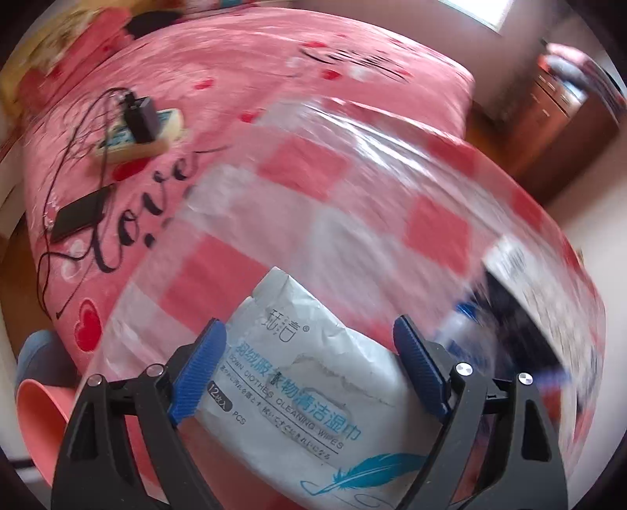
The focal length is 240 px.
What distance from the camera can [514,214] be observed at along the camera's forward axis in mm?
179

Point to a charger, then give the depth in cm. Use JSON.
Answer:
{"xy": [141, 130], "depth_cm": 25.1}

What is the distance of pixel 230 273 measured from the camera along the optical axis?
5.21 inches

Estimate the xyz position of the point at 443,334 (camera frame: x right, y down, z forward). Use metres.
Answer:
(0.084, 0.049, 0.128)

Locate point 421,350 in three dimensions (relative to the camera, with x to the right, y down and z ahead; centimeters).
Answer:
(4.4, 3.7, 8.1)

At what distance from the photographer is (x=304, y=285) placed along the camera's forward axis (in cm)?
13.4

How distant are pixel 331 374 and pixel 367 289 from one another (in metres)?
0.063

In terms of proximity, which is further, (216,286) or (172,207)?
(172,207)

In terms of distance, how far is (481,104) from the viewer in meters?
1.455

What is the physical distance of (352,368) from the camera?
8.6 centimetres

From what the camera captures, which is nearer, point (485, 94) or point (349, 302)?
point (349, 302)

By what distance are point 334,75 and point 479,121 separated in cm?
189.2

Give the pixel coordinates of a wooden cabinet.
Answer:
[557, 110]

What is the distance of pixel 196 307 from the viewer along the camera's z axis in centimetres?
12.2

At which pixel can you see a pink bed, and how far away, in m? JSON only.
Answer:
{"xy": [235, 71], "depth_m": 0.411}

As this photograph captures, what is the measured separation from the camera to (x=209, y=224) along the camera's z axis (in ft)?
0.470

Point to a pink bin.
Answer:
[35, 412]

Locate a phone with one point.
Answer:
[78,216]

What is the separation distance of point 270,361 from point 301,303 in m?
0.029

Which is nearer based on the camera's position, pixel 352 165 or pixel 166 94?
pixel 352 165

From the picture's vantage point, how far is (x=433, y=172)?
0.604ft

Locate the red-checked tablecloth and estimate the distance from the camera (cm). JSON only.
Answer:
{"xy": [306, 165], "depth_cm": 17.0}

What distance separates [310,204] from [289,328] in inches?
3.41
